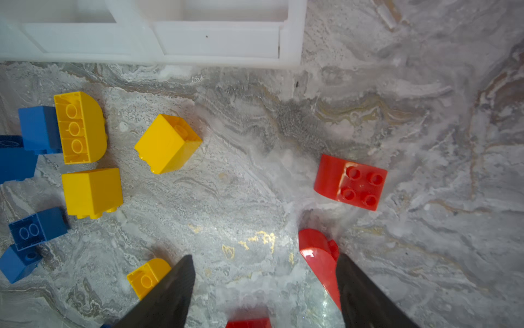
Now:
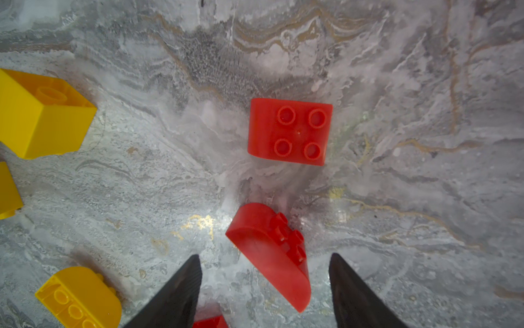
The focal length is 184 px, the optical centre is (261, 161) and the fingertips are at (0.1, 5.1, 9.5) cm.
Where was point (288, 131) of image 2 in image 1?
[354, 184]
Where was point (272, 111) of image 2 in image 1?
[343, 168]
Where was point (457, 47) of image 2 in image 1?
[476, 141]
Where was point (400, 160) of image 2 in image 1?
[429, 213]
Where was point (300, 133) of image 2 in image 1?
[362, 187]
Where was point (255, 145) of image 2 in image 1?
[324, 188]
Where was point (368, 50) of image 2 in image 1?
[412, 134]
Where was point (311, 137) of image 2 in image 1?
[370, 191]
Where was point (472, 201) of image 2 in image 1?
[483, 252]
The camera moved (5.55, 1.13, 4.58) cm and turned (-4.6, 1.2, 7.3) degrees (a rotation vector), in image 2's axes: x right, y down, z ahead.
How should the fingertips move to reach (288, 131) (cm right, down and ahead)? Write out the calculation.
Same point in image 1: (354, 184)
Lens distortion: small
Without the rotation = (354, 184) rotated by (4.6, -1.2, -7.3) degrees = (350, 157)
Disparity in x = 350 − 288 = 62 px
Pixels from centre = 350 − 261 = 89 px
Depth = (focal length × move right − pixels from centre × move ahead) / disparity = (184 × 5.55 − 89 × 4.58) / 62 = (1021.2 − 407.62) / 62 = 613.58 / 62 = 9.9 cm
Right of the camera = (x − centre x) × depth / focal length = (288 − 261) × 9.9 / 184 = 1.5 cm
Down from the camera = (y − centre y) × depth / focal length = (131 − 161) × 9.9 / 184 = -1.6 cm
Offset = (right, down, depth) − fingertips = (1.5, -1.6, 9.9) − (0.1, 5.1, 9.5) = (1.4, -6.7, 0.4) cm
If I closed now, would that point be between the fingertips? no
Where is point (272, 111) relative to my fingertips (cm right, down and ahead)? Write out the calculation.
Same point in image 1: (343, 168)
Lens distortion: small
Without the rotation = (343, 168) rotated by (4.6, -1.2, -7.3) degrees = (338, 143)
Disparity in x = 338 − 272 = 66 px
Pixels from centre = 338 − 261 = 77 px
Depth = (focal length × move right − pixels from centre × move ahead) / disparity = (184 × 5.55 − 77 × 4.58) / 66 = (1021.2 − 352.66) / 66 = 668.54 / 66 = 10.1 cm
Right of the camera ≈ 0.6 cm
Down from the camera ≈ -2.5 cm
Offset = (right, down, depth) − fingertips = (0.6, -2.5, 10.1) − (0.1, 5.1, 9.5) = (0.5, -7.6, 0.6) cm
If I closed now, would that point be between the fingertips? no
